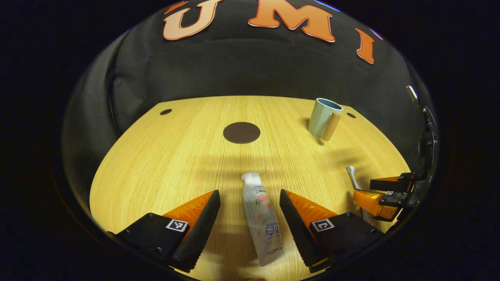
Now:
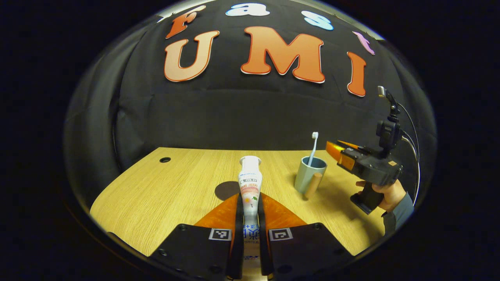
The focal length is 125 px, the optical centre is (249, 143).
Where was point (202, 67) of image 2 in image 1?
[206, 23]
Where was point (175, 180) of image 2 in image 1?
[178, 128]
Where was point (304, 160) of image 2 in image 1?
[320, 100]
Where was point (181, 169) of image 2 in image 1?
[184, 117]
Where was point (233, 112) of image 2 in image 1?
[239, 59]
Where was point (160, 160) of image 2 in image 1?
[160, 114]
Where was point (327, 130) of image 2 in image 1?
[338, 83]
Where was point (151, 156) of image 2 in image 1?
[151, 112]
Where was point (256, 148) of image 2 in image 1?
[264, 92]
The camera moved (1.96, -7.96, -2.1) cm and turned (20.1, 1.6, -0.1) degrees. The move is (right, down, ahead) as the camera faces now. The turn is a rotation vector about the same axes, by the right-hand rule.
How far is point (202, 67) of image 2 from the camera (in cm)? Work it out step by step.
Same point in image 1: (206, 23)
Lens distortion: too large to triangulate
Depth by eye: about 45.0 cm
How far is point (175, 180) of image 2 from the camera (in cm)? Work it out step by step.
Same point in image 1: (178, 128)
Lens distortion: too large to triangulate
Depth by eye: about 36.5 cm
